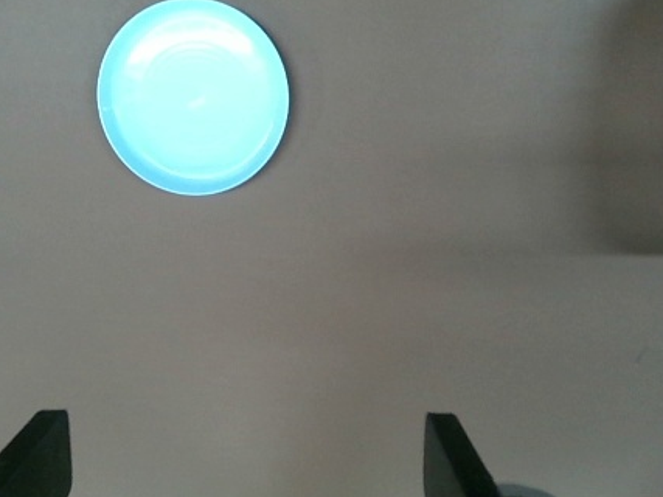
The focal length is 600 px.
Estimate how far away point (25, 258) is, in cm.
64.2
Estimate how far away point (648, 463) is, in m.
0.64
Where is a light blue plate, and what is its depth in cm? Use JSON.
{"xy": [191, 84], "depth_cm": 58.3}
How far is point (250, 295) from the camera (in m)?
0.63
